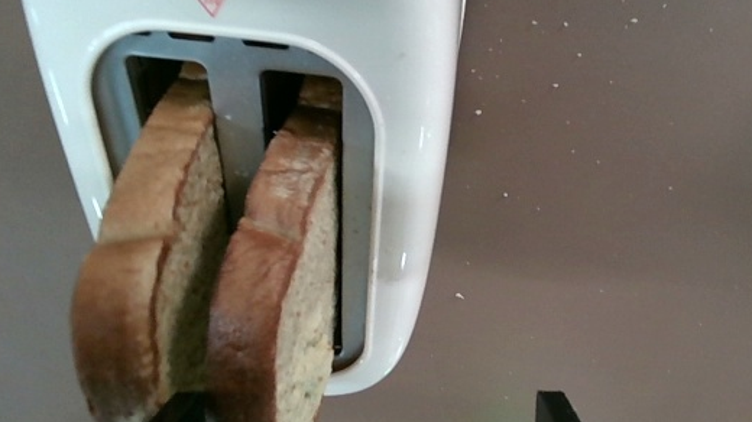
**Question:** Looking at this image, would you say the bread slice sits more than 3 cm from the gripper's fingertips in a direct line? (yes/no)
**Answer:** Yes

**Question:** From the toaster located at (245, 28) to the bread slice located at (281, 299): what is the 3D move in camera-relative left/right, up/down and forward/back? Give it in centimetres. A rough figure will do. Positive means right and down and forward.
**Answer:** [1, 7, -1]

